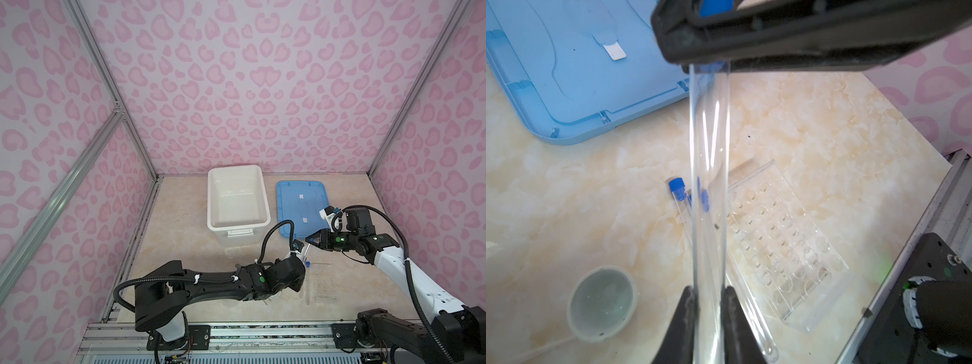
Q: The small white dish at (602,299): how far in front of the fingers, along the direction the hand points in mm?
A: Looks like 46 mm.
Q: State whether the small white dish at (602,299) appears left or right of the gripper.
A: Left!
